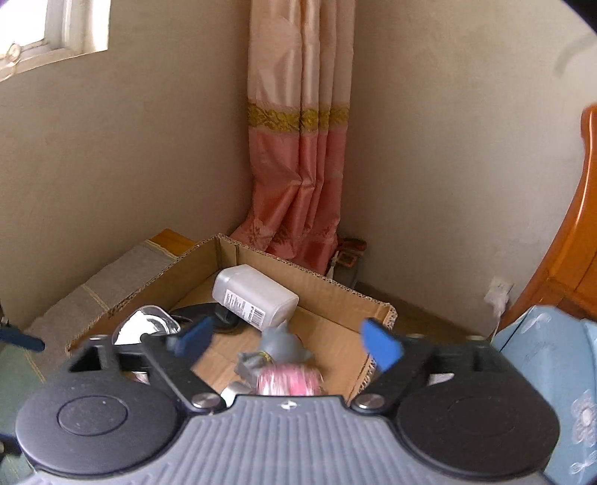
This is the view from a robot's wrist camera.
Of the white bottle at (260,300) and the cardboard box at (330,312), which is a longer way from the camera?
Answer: The cardboard box.
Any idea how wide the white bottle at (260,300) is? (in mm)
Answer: 57 millimeters.
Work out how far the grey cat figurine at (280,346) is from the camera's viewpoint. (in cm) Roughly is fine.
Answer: 26 centimeters.
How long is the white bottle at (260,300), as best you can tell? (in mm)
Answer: 94 millimeters.
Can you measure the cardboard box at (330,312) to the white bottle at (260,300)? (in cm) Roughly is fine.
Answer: 10 centimeters.
